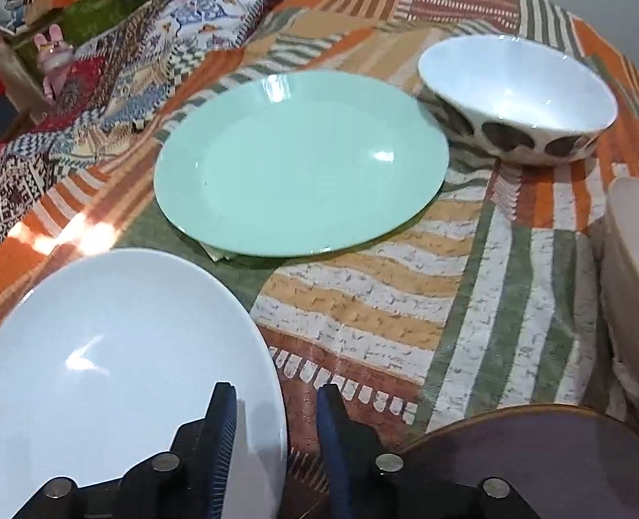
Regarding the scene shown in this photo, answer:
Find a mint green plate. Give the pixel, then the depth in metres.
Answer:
[300,163], 0.217 metres

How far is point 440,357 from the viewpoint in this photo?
0.407ft

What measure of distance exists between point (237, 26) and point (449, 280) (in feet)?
1.894

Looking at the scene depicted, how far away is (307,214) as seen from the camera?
0.616 ft

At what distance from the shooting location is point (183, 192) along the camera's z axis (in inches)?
8.01

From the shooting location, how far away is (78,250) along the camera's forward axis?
0.645 ft

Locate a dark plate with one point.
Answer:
(538, 504)

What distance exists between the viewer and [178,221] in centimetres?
18.2

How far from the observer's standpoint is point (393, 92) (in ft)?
0.779

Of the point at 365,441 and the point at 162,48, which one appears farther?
the point at 162,48

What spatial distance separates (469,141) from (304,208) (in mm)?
119

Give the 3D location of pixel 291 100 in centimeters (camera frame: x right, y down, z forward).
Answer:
(-1.8, -12.3, 25.6)

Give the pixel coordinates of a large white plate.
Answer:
(121, 377)

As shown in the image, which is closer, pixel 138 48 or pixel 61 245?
pixel 61 245

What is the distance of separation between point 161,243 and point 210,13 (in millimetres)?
535

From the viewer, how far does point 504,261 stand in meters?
0.138

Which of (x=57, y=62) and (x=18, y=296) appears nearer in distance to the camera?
(x=18, y=296)

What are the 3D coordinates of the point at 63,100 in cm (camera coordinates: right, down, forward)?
(-54.6, -38.5, 59.3)

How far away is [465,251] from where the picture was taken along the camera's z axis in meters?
0.151
